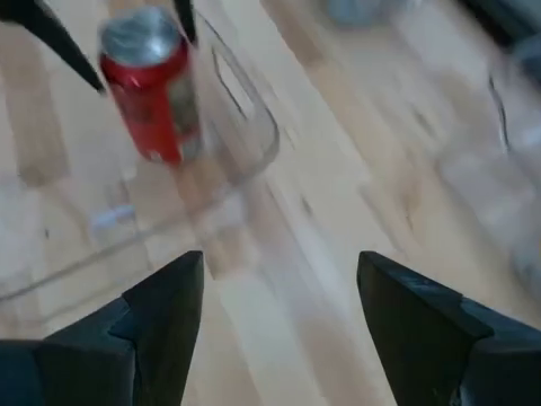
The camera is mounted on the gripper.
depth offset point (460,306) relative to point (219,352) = -0.21 m
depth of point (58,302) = 0.29 m
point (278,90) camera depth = 0.40 m
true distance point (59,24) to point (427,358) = 0.26 m
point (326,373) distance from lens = 0.28 m
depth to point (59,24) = 0.22 m
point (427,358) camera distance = 0.07 m
